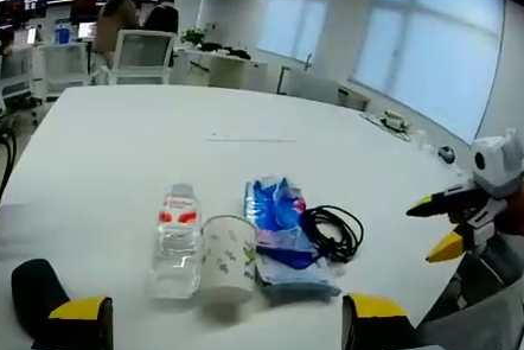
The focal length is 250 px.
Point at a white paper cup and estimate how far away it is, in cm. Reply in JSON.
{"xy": [227, 280], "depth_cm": 22.3}
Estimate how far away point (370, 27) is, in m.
2.128
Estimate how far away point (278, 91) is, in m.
3.294
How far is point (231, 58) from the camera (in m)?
3.029
